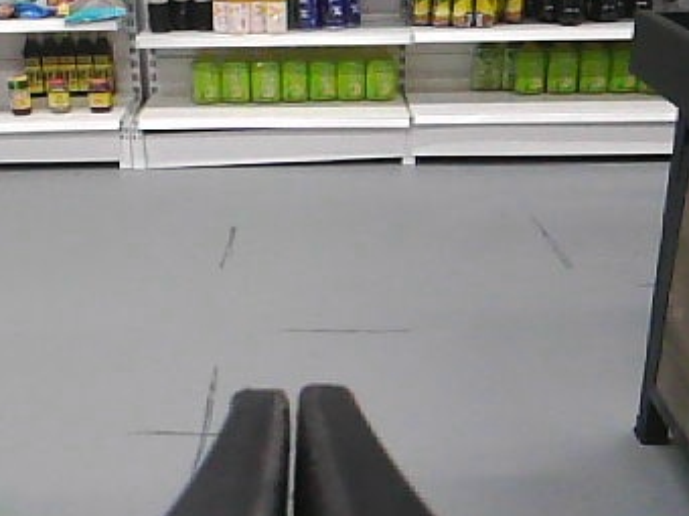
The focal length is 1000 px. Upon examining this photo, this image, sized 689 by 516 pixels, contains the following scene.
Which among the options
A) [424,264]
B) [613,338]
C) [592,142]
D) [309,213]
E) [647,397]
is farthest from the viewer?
[592,142]

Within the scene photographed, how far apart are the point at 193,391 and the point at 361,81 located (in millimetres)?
1655

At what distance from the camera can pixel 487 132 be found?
3.19m

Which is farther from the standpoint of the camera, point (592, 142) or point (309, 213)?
point (592, 142)

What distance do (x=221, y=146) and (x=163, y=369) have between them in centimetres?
130.8

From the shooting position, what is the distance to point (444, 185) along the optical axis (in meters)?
3.04

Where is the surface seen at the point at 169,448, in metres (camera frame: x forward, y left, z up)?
(1.751, 0.307, -0.333)

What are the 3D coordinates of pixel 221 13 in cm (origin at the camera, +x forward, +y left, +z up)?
(309.9, 38.6, 77.1)

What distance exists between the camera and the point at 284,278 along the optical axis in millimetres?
2411

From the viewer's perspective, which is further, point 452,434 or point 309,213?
point 309,213

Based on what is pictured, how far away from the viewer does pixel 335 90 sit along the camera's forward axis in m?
3.31

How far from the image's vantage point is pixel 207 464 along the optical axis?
0.311 ft

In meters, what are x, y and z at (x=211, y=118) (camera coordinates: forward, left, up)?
(3.186, 0.428, 0.450)

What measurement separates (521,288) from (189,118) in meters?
1.33

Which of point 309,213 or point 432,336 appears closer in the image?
point 432,336

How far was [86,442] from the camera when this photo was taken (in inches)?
69.55

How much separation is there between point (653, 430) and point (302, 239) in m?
1.12

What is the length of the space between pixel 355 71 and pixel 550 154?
2.244ft

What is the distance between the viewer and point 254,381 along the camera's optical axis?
196.2cm

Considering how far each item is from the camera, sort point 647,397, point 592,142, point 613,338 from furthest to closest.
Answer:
point 592,142, point 613,338, point 647,397

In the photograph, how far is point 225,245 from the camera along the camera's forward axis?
2.59m

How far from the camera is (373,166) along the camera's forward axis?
3198 mm

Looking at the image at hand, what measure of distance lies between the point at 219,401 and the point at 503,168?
5.184 feet
